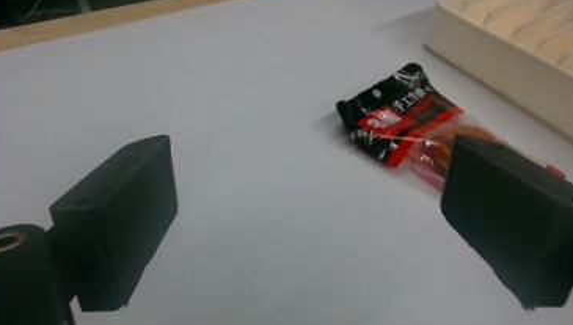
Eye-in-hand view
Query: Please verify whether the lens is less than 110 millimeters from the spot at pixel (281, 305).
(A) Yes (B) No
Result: (B) No
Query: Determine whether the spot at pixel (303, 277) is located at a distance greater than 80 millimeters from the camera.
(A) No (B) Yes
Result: (B) Yes
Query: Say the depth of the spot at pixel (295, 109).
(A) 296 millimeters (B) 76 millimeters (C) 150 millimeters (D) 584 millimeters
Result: (A) 296 millimeters
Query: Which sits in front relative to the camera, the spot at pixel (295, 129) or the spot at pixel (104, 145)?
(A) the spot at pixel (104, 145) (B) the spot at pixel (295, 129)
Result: (A) the spot at pixel (104, 145)
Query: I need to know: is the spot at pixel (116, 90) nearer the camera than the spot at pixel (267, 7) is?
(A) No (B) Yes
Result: (B) Yes
